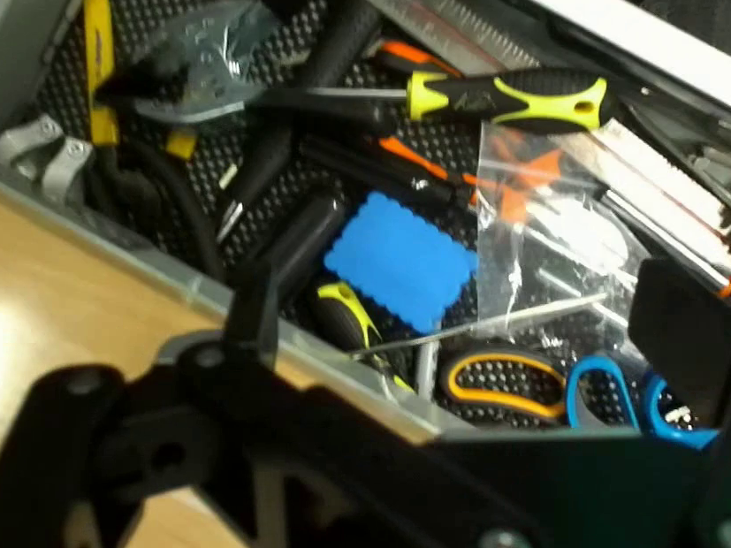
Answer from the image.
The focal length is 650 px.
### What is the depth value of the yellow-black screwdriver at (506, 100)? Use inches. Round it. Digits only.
12

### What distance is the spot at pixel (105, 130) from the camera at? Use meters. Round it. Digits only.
0.34

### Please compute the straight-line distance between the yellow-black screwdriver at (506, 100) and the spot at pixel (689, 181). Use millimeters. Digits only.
109

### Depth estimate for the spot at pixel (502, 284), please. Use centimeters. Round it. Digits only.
32

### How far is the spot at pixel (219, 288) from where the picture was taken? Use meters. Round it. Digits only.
0.28

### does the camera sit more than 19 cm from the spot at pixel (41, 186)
Yes.

